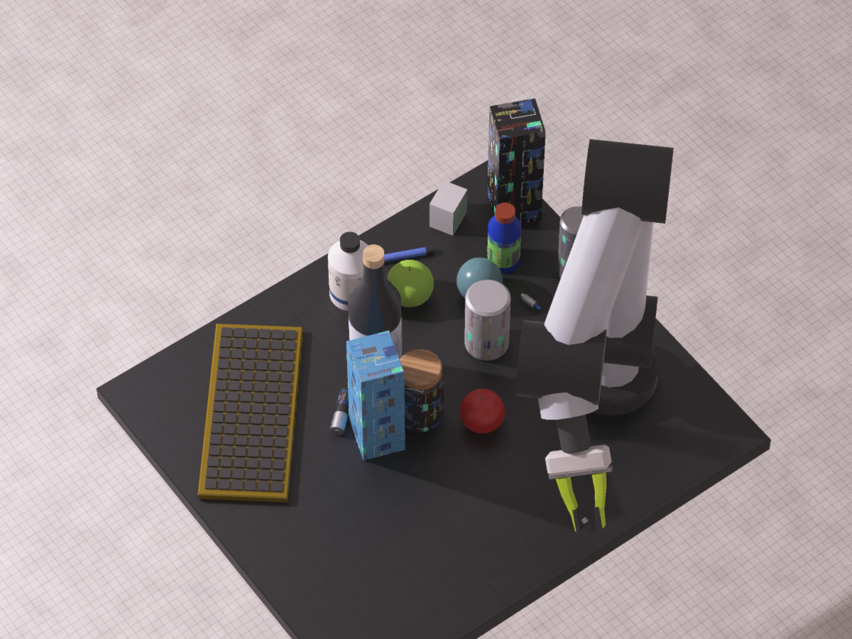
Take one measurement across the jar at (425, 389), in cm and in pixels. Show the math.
Real span ≈ 5.6 cm
Opposite edges: (405, 391), (443, 388)
Span in the image = √((443 − 405)² + (391 − 388)²) = 38 px
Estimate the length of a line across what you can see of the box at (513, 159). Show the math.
Real span ≈ 8.9 cm
Opposite edges: (488, 159), (544, 161)
Span in the image = √((544 − 488)² + (161 − 159)²) = 56 px
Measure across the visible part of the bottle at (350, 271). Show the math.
Real span ≈ 5.2 cm
Opposite edges: (329, 268), (363, 273)
Span in the image = √((363 − 329)² + (273 − 268)²) = 34 px
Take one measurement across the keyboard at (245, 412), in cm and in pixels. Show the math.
Real span ≈ 12.9 cm
Opposite edges: (207, 409), (295, 417)
Span in the image = √((295 − 207)² + (417 − 409)²) = 88 px
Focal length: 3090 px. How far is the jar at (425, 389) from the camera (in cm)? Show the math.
Distance = focal length × real span ÷ span in the image = 3090 × 5.6 ÷ 38 = 455.4 cm
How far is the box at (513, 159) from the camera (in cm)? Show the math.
Distance = focal length × real span ÷ span in the image = 3090 × 8.9 ÷ 56 = 491.1 cm
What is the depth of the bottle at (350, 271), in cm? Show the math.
Distance = focal length × real span ÷ span in the image = 3090 × 5.2 ÷ 34 = 472.6 cm
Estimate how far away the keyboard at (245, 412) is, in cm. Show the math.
Distance = focal length × real span ÷ span in the image = 3090 × 12.9 ÷ 88 = 453.0 cm
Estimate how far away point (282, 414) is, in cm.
451.6
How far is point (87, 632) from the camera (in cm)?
527.8
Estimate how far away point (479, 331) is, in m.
4.527
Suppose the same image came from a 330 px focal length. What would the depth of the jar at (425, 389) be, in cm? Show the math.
Distance = focal length × real span ÷ span in the image = 330 × 5.6 ÷ 38 = 48.6 cm
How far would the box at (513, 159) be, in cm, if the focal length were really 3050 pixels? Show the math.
Distance = focal length × real span ÷ span in the image = 3050 × 8.9 ÷ 56 = 484.7 cm
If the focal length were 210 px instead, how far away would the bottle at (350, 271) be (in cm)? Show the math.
Distance = focal length × real span ÷ span in the image = 210 × 5.2 ÷ 34 = 32.1 cm
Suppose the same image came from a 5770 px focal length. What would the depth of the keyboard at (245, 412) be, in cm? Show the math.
Distance = focal length × real span ÷ span in the image = 5770 × 12.9 ÷ 88 = 845.8 cm
